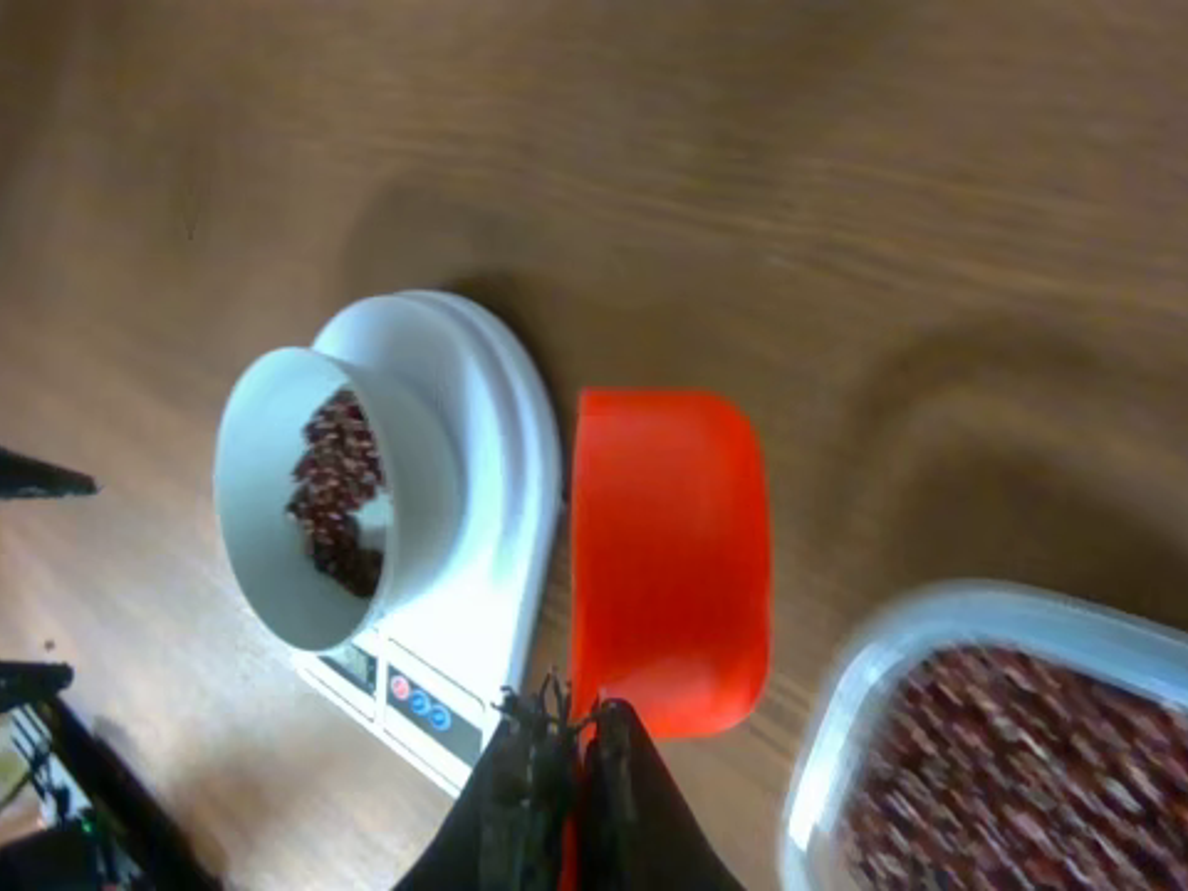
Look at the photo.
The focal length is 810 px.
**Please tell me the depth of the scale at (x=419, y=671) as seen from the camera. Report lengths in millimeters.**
Approx. 374 millimeters

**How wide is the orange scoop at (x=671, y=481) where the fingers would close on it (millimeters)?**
Approx. 29 millimeters

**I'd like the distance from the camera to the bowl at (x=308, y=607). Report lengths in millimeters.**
Approx. 343 millimeters

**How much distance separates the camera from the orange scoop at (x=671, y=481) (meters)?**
Approx. 0.120 meters

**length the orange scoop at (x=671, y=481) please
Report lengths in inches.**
Approx. 2.1 inches

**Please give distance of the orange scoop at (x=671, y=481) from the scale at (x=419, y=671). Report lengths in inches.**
Approx. 11.3 inches

